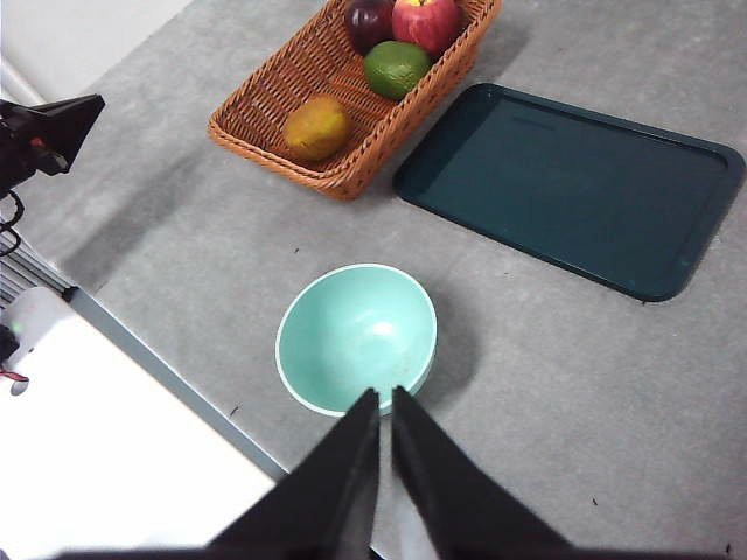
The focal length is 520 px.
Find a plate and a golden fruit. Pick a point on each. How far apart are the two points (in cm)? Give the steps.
Plate: pixel (572, 186), depth ~ 46.0 cm
Golden fruit: pixel (315, 126), depth ~ 50.9 cm
Difference in the image plane ~ 23.9 cm
Depth difference = 50.9 - 46.0 = 4.9 cm
Straight-line distance = sqrt(difference in the image plane**2 + depth difference**2) = sqrt(23.9**2 + 4.9**2) = 24.4 cm
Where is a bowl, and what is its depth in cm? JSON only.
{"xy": [356, 337], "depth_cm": 42.5}
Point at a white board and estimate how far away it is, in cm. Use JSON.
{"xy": [104, 443], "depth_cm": 44.0}
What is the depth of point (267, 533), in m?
0.07
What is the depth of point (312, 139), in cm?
51.1
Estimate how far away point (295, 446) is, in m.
0.40
